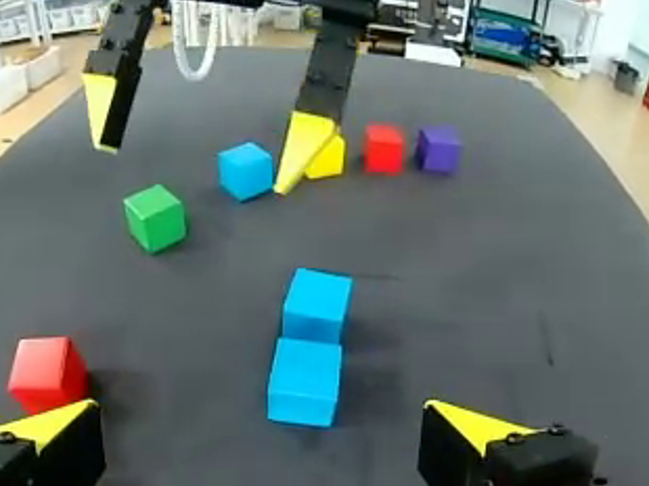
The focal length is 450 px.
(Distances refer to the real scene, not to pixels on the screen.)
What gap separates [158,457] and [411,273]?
188 mm

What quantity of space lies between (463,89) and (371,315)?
43.6 cm

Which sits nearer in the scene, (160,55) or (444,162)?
(444,162)

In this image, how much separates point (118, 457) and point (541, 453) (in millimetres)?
180

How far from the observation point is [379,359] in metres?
0.231

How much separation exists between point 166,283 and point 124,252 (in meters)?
0.046

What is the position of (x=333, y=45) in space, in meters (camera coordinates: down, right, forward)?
(-0.089, 0.006, 0.186)

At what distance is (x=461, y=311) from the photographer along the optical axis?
0.263m

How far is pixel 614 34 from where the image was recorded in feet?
12.174

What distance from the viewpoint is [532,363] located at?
9.18 inches

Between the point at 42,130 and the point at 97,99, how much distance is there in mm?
317

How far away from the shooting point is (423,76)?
1.941ft

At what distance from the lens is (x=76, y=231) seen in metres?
0.291

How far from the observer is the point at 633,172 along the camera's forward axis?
2.220m

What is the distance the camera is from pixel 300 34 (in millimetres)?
3619

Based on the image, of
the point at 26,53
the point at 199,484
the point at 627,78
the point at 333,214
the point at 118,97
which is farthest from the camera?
the point at 627,78

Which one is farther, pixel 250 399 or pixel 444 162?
pixel 444 162

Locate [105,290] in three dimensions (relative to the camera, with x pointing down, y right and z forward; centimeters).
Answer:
(2.9, -13.5, 25.1)

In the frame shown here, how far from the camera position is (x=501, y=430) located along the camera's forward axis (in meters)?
0.084

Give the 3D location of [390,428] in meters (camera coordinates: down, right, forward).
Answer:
(0.089, 0.033, 0.200)

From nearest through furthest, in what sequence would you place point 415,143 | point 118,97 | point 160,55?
1. point 118,97
2. point 415,143
3. point 160,55

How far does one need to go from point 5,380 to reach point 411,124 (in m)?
0.432

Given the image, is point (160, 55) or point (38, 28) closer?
point (160, 55)
